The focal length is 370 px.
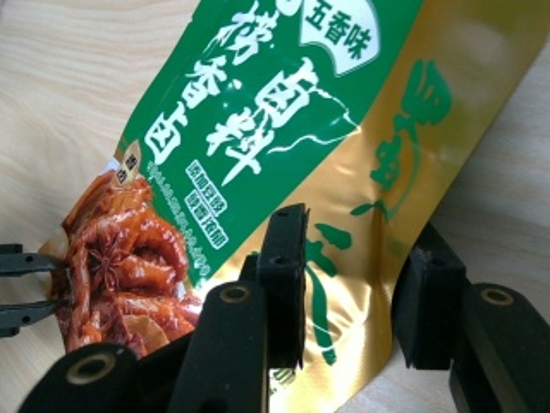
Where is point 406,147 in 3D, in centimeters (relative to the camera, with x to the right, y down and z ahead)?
(3.5, -1.6, 9.6)

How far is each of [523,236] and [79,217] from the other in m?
0.19

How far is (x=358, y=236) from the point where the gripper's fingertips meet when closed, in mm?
10

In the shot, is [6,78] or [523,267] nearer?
[523,267]

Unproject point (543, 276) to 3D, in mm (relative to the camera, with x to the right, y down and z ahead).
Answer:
(68, 18, 89)

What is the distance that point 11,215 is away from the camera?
0.26 metres

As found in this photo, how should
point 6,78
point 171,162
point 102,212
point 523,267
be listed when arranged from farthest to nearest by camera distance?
point 6,78 > point 102,212 > point 171,162 > point 523,267

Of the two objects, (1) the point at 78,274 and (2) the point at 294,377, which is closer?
(2) the point at 294,377

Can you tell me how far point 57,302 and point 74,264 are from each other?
0.075 feet

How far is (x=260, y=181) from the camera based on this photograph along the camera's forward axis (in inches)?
4.97

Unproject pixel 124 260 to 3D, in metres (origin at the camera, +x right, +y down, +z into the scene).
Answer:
(-0.063, 0.023, 0.164)

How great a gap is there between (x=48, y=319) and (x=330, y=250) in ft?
0.61

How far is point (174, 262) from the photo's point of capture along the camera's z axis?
0.479 ft

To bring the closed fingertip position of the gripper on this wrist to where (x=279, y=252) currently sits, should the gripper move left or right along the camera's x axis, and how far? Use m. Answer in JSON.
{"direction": "left", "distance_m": 0.018}

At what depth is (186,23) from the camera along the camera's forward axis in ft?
0.60

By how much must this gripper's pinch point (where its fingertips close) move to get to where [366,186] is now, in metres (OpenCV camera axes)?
(0.007, -0.012, -0.009)

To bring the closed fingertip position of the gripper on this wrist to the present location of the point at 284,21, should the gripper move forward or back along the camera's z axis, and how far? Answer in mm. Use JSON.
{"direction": "forward", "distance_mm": 19}

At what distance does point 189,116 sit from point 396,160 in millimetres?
89

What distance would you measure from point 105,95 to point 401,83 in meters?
0.18

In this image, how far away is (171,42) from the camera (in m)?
0.19

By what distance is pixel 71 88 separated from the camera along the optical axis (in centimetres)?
24.2

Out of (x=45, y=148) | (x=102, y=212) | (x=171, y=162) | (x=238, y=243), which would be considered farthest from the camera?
(x=45, y=148)

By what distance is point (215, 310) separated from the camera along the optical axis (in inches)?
2.50

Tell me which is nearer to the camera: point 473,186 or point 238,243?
point 473,186

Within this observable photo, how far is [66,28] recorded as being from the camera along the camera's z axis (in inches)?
10.29

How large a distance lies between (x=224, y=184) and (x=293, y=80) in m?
0.04

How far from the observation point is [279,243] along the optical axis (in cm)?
7.6
